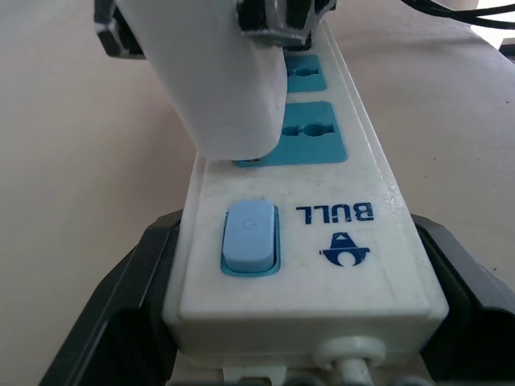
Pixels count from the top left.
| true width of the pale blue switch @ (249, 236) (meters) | 0.011 |
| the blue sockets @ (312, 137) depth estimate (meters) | 0.092 |
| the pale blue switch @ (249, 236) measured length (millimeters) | 17 |
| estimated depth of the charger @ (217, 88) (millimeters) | 61 |
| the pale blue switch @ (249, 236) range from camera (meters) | 0.066 |
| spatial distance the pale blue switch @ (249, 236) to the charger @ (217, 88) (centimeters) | 3.0 |
